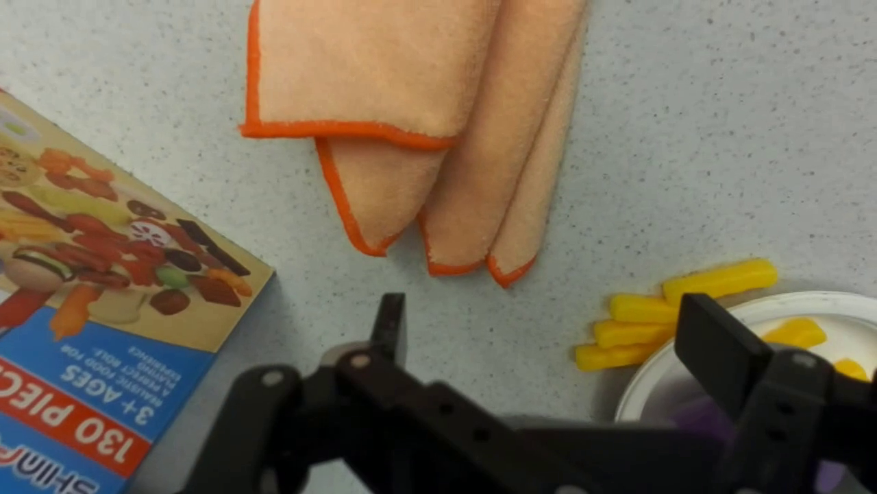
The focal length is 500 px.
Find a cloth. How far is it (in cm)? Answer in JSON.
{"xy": [371, 62], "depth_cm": 18.7}
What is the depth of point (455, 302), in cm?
28.3
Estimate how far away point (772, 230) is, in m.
0.246
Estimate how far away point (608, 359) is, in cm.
27.7
